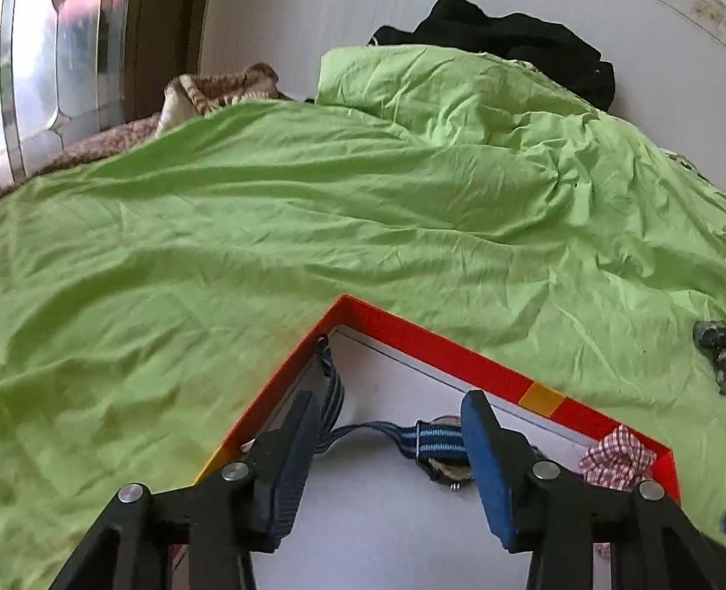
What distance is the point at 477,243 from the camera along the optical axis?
1.123ft

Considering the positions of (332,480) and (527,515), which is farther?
(332,480)

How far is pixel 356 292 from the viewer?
257mm

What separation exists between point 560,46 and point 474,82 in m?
0.230

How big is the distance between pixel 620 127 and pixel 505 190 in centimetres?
23.5

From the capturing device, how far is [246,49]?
0.782 m

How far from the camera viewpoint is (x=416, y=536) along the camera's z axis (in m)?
0.145

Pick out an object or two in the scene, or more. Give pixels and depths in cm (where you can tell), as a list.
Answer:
- black garment (507, 43): 44.0 cm
- window (53, 37)

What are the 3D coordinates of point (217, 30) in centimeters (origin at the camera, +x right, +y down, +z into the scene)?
(-41.7, -72.8, 76.1)

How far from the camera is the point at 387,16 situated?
0.625 m

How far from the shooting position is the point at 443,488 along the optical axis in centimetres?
16.6

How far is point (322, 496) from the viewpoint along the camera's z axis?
0.153 meters

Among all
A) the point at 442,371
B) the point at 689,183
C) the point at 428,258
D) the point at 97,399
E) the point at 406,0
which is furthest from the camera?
the point at 406,0

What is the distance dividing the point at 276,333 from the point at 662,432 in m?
0.318

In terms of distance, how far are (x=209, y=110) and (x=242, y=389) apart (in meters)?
0.416

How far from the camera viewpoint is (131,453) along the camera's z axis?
0.143m

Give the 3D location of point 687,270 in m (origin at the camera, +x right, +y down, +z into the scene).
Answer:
(0.423, -0.036, 0.341)

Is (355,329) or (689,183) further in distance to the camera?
(689,183)
